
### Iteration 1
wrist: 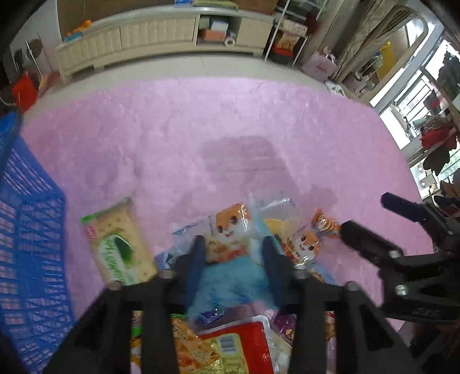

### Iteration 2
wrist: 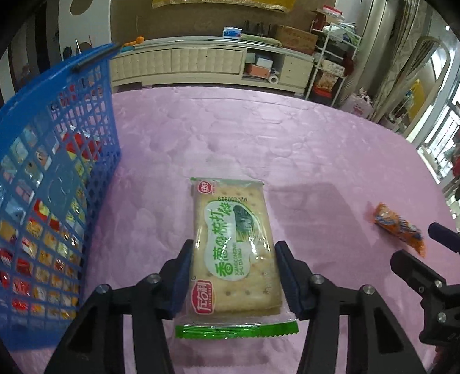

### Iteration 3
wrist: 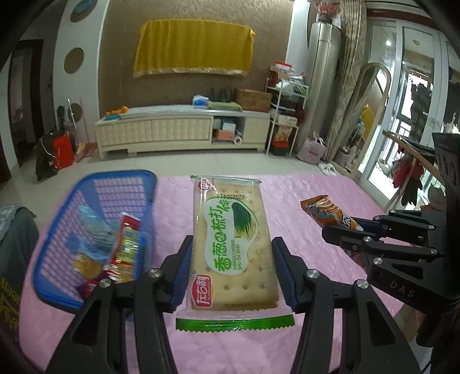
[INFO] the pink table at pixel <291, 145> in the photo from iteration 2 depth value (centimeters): 24
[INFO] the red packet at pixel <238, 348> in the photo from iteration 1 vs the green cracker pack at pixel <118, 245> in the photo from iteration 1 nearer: red packet
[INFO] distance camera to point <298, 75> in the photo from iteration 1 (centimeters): 124
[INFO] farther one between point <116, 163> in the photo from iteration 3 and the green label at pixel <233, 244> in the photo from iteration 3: point <116, 163> in the photo from iteration 3
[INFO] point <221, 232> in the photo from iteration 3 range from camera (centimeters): 13
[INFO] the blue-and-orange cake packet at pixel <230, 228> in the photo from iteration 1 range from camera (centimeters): 13
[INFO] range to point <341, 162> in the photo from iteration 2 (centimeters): 24
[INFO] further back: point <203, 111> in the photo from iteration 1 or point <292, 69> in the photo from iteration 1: point <292, 69> in the photo from iteration 1
